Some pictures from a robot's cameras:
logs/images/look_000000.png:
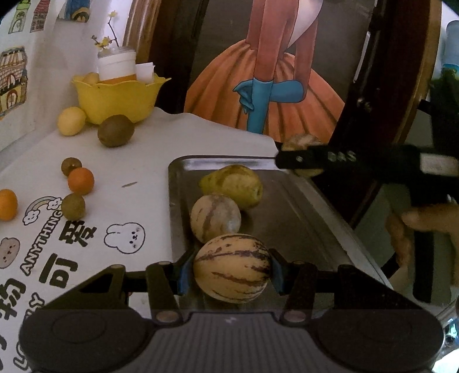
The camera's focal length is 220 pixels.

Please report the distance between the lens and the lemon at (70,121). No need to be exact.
I'd estimate 30 centimeters.

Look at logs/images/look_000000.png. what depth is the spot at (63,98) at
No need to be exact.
I'd estimate 33 centimeters.

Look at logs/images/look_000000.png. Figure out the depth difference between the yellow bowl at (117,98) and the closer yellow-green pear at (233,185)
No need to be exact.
Approximately 11 centimeters.

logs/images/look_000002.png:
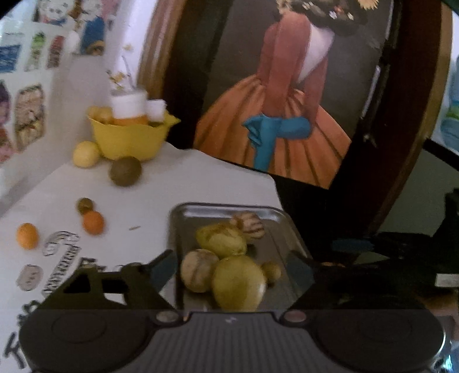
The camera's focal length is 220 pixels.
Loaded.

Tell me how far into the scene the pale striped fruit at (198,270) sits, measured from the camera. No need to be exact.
The depth is 22 centimeters.

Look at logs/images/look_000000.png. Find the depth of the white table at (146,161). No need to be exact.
It's about 30 centimeters away.

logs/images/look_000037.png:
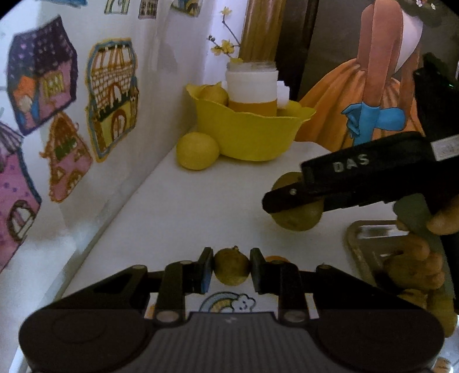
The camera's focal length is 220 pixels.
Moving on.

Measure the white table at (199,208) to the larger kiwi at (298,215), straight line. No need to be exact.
12 centimeters

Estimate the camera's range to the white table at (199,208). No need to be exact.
The depth is 25 centimeters.

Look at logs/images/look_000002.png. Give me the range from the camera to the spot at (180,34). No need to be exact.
Roughly 49 centimeters.

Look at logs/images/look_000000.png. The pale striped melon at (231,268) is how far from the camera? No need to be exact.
12 centimeters from the camera.

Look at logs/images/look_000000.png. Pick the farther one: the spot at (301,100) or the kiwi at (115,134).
It's the spot at (301,100).

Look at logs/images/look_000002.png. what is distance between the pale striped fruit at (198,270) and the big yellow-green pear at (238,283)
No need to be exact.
~5 centimeters

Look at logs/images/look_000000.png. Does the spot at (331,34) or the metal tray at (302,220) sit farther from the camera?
The spot at (331,34) lies farther out.

